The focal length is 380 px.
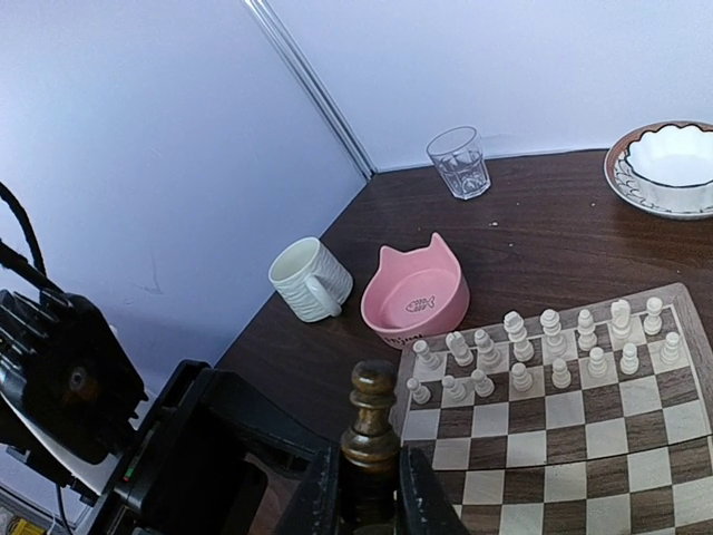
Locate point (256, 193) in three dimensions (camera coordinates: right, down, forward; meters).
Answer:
(-0.206, -0.138, 0.711)

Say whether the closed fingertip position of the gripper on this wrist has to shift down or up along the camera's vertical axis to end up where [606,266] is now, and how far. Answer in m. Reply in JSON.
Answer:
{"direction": "up", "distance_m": 0.052}

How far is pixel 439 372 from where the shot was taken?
0.340 m

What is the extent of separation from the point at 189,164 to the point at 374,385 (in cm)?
64.8

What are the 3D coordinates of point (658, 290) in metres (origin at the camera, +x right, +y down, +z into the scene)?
(0.263, 0.023, 0.263)

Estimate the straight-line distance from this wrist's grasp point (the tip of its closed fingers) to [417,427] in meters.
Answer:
0.238

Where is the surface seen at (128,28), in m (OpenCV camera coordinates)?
(-0.415, -0.419, 0.492)

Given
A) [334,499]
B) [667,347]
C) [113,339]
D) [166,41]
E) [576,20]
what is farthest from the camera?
[166,41]

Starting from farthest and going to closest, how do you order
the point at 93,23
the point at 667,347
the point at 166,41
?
the point at 166,41 → the point at 93,23 → the point at 667,347

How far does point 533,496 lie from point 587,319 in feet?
0.449

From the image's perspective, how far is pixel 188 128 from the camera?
0.604 metres

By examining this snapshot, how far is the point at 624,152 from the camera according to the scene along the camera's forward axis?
40.2 cm

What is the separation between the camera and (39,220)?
1.437ft

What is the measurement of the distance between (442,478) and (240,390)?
20.2cm

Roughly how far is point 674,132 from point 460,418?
1.417 ft

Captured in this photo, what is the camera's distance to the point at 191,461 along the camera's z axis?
0.123 m

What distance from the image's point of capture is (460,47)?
0.527m

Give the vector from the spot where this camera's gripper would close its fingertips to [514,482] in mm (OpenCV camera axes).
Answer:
(109, 103, 136)

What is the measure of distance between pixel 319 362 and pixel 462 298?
203 mm

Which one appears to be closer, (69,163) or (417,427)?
(417,427)

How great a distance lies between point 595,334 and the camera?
0.268 metres

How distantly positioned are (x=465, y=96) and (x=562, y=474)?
0.580 meters

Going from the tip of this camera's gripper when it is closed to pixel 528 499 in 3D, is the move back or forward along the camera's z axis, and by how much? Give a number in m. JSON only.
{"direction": "forward", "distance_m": 0.120}

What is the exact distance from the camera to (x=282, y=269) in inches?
21.47

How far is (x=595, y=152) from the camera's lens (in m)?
0.483

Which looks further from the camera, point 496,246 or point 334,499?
point 496,246

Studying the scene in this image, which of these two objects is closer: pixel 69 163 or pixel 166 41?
pixel 69 163
